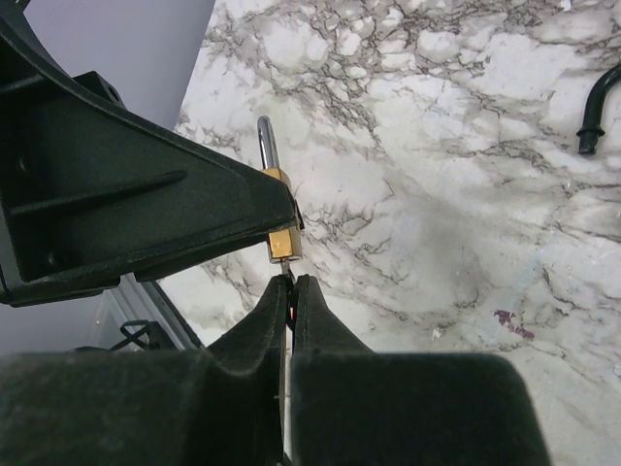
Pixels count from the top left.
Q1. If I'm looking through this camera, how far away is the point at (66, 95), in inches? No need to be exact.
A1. 5 inches

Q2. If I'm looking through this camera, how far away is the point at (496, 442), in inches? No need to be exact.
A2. 1 inch

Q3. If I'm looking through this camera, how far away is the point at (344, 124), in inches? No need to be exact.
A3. 13 inches

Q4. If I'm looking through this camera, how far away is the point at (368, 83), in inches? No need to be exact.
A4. 13 inches

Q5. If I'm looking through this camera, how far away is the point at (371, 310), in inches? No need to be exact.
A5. 12 inches

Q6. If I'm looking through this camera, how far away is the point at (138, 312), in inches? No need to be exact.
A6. 23 inches

